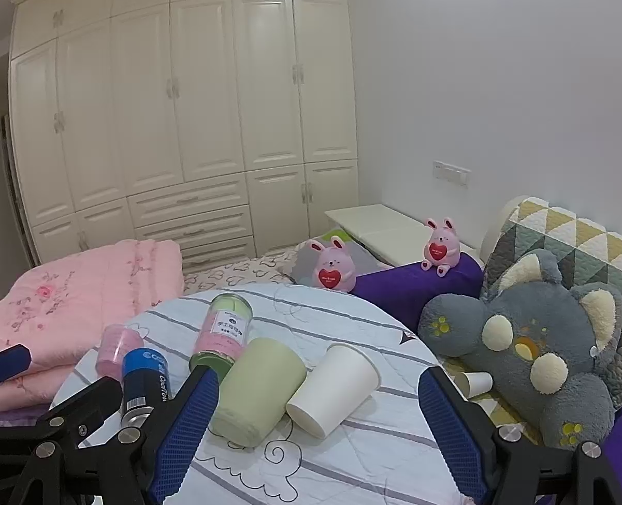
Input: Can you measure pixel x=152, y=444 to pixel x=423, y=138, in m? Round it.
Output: about 1.66m
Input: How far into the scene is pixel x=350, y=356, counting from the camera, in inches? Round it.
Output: about 12in
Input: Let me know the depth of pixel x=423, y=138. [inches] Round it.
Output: about 58in
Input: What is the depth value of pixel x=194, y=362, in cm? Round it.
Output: about 34cm
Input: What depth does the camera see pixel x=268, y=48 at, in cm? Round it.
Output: about 173cm
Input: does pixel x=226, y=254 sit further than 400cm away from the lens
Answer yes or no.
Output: no
